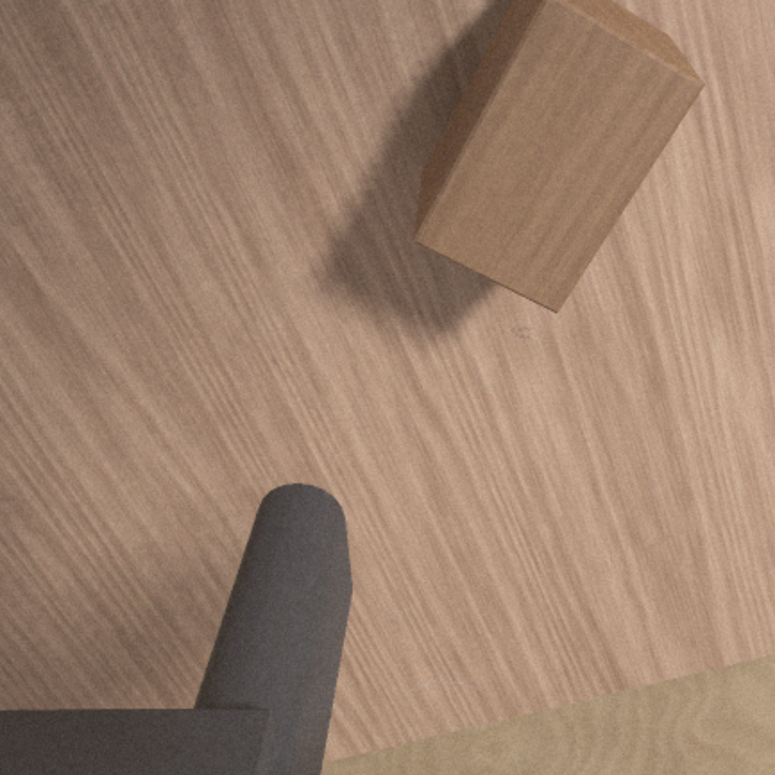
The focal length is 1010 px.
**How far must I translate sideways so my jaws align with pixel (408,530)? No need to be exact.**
It's 3 cm to the left.

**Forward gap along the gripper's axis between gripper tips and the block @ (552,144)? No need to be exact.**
The block @ (552,144) is 11 cm ahead.

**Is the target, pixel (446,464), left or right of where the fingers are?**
Easy: left.

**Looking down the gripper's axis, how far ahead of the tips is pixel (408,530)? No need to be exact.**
15 cm more.

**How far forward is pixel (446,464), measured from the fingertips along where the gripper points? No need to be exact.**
Approximately 15 cm.

